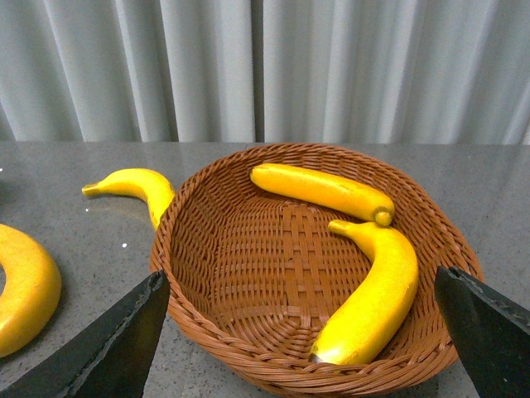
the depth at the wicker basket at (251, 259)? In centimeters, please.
Around 32.4 cm
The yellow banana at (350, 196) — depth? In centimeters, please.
Around 36.1 cm
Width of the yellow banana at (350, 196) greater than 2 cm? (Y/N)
Y
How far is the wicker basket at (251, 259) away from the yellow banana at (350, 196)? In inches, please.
Around 5.1 in
